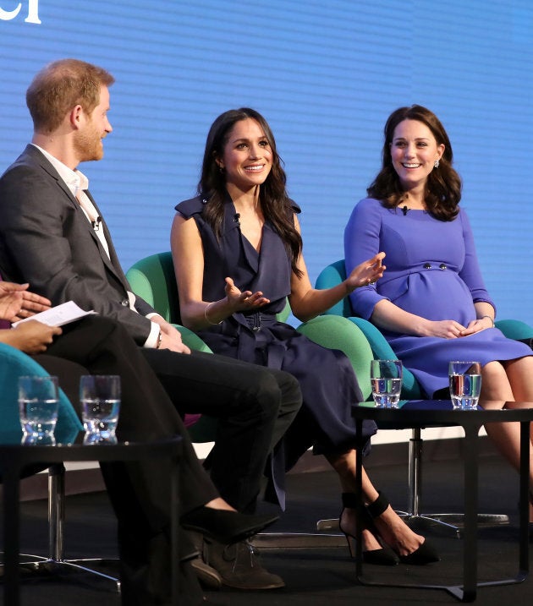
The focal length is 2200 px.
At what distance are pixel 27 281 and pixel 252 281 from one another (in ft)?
4.92

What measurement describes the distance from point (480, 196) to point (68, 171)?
631 cm

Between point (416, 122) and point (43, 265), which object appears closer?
point (43, 265)

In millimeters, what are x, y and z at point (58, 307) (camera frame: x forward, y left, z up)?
(5199, 491, -10)

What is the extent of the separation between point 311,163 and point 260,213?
3186 millimetres

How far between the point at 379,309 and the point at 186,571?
3.18 m

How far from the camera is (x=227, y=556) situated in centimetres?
566

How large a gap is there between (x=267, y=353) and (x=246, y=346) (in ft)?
0.36

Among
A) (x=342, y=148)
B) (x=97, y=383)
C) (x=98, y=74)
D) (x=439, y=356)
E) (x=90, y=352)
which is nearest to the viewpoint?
(x=97, y=383)

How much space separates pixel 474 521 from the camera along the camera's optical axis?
5164mm

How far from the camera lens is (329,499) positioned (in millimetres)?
8812

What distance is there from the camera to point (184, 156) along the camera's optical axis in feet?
31.2

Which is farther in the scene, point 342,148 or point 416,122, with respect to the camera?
point 342,148

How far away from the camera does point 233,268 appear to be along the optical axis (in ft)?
23.0

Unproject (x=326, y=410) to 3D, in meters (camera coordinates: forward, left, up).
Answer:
(6.22, -0.17, -0.30)

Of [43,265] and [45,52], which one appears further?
[45,52]

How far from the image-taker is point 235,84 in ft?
32.2

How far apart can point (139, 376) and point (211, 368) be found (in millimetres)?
739

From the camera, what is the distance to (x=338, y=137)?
35.1 ft

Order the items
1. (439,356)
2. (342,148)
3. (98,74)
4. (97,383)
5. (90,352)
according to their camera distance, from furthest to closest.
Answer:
(342,148) > (439,356) > (98,74) > (90,352) > (97,383)

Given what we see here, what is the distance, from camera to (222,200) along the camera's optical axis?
23.6 feet

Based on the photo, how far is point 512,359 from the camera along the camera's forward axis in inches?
290

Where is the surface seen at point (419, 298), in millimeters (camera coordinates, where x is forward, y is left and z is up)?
(7898, -548, 15)
